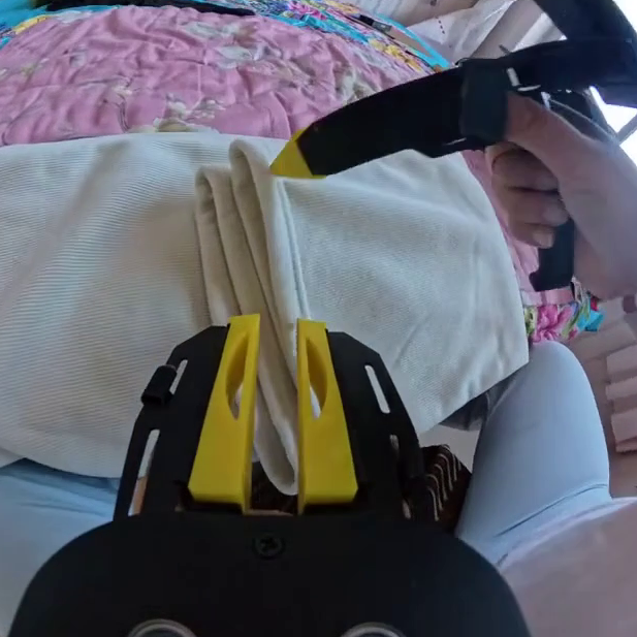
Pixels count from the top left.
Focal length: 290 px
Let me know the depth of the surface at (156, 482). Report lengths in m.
0.06 meters

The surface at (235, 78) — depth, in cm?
40 centimeters

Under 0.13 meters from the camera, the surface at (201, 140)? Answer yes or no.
no

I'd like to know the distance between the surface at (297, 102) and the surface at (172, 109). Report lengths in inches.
9 inches

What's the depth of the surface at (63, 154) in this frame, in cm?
17 centimeters

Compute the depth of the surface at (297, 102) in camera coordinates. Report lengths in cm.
44 centimeters

